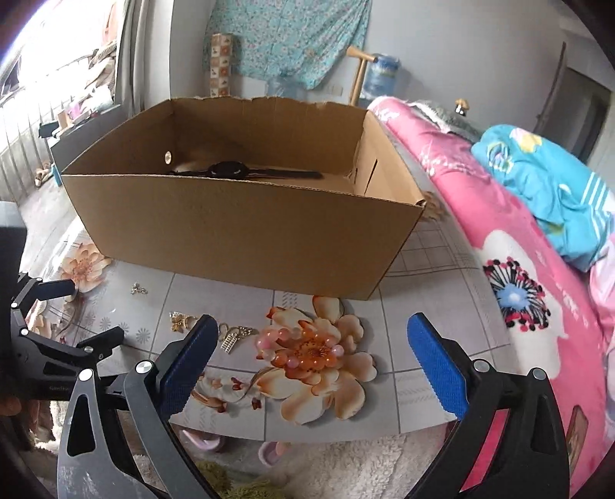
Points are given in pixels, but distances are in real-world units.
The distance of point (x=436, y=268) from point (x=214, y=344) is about 22 cm.
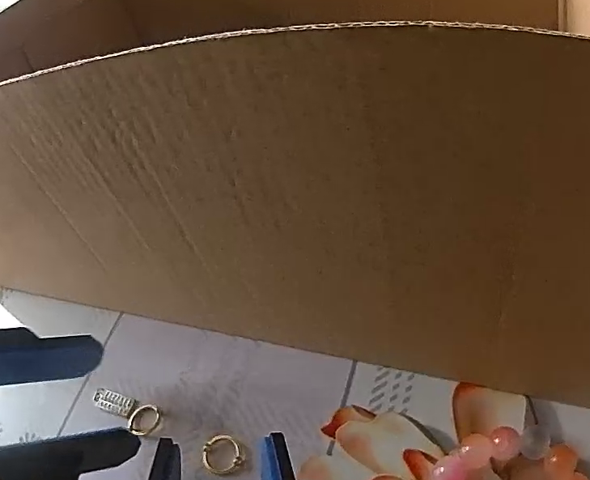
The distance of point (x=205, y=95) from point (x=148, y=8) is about 28 cm.
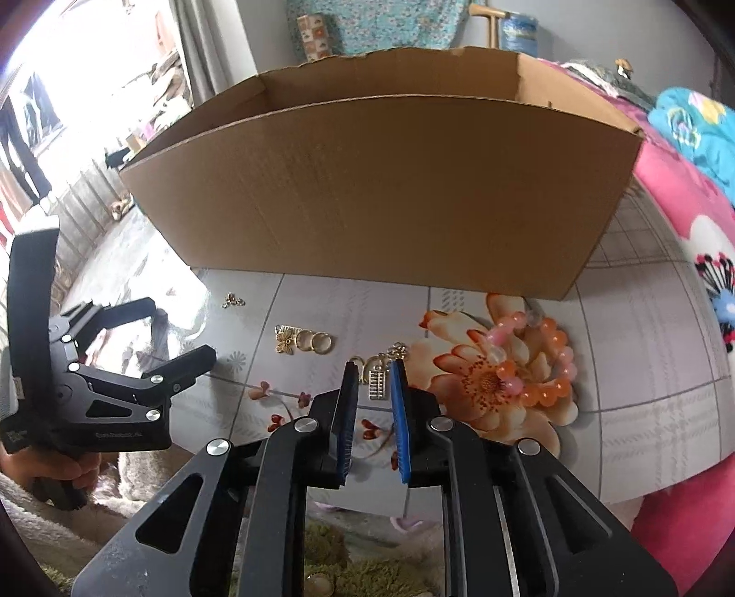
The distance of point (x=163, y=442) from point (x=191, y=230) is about 14 cm.
